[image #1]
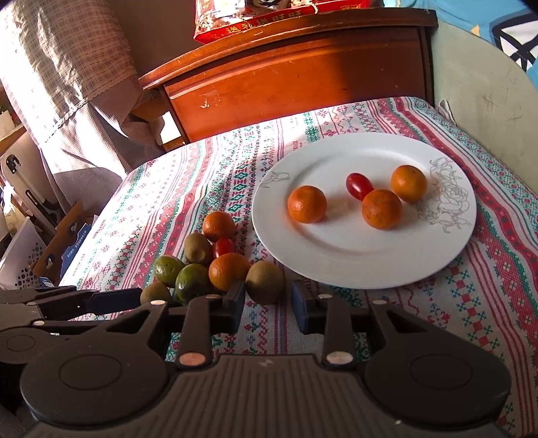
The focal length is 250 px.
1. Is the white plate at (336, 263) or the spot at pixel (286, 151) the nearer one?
The white plate at (336, 263).
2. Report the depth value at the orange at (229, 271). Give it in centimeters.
17.1 centimeters.
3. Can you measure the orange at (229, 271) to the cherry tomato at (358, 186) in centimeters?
12.6 centimeters.
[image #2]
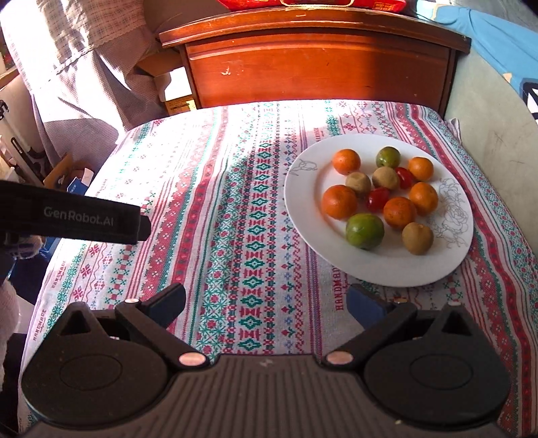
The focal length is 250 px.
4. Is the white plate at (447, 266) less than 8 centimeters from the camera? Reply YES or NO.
NO.
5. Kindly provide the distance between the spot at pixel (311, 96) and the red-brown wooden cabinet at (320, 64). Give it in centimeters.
5.9 centimeters.
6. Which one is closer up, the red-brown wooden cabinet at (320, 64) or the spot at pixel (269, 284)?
The spot at pixel (269, 284).
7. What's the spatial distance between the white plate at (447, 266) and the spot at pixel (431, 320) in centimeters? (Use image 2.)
13.8 centimeters.
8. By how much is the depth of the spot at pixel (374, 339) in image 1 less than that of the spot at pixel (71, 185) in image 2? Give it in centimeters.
35.5 centimeters.
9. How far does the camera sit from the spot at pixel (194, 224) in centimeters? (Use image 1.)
26.3 centimeters.
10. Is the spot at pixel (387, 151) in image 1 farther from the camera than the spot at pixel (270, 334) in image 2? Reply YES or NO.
YES.
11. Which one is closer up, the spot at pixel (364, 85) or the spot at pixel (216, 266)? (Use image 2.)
The spot at pixel (216, 266).
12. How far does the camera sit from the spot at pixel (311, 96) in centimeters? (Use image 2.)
36.4 centimeters.
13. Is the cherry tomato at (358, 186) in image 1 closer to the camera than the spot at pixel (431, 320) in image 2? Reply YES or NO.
NO.
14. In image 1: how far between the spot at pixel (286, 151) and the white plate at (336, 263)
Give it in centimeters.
18.4 centimeters.
